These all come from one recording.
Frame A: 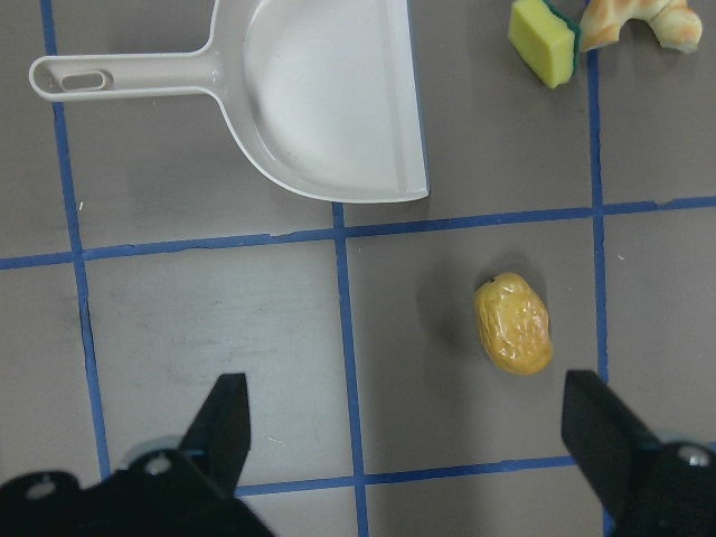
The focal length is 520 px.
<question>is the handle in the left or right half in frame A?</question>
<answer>left</answer>
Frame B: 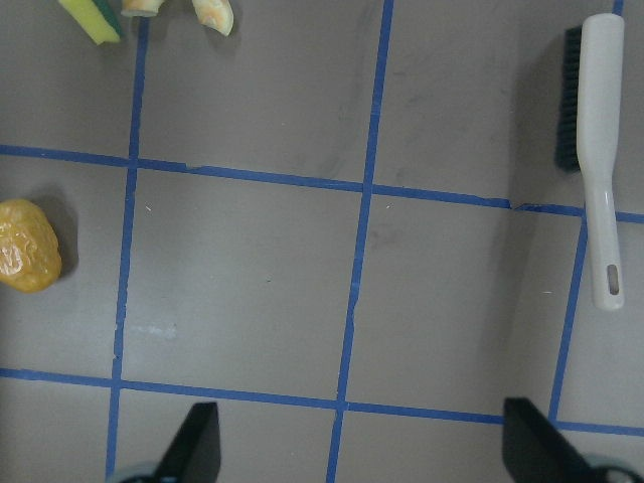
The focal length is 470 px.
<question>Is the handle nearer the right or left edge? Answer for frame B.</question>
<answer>right</answer>
